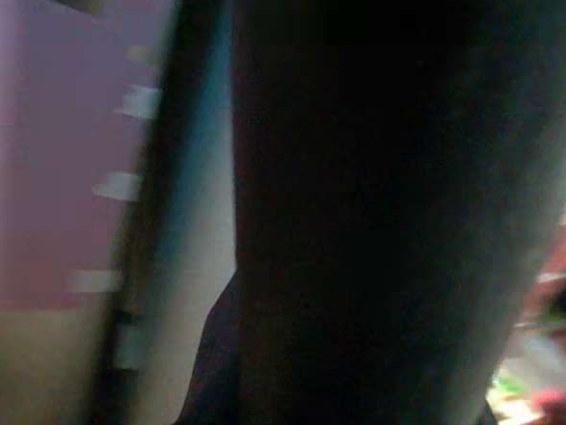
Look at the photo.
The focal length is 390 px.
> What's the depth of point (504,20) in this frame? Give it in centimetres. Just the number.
5.2
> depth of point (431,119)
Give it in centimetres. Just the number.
5.5
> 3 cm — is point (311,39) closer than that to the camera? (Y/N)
N
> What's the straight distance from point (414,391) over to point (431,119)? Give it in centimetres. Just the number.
4.2
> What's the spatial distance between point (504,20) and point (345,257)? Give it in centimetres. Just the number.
3.9
